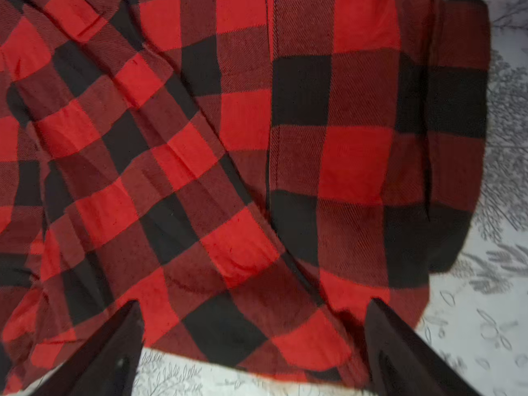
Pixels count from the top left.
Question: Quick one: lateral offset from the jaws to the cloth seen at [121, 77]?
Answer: left 10.5 cm

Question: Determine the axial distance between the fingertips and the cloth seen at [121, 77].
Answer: 16.8 cm

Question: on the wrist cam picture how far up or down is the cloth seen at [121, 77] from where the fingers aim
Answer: up 4.3 cm

